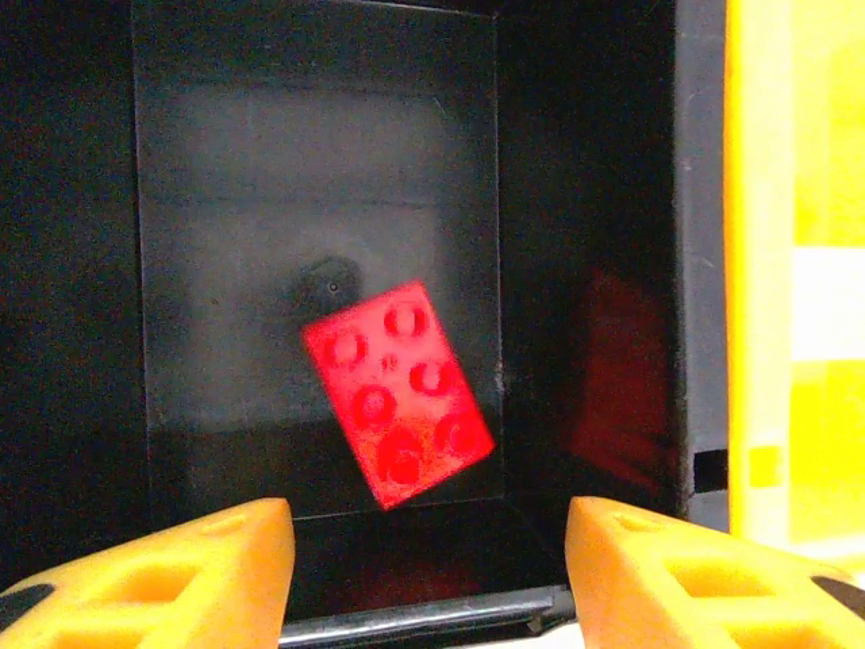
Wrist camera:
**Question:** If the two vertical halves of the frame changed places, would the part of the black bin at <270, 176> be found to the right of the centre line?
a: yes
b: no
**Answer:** a

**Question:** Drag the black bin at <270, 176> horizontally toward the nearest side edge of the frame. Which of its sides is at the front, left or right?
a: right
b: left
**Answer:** b

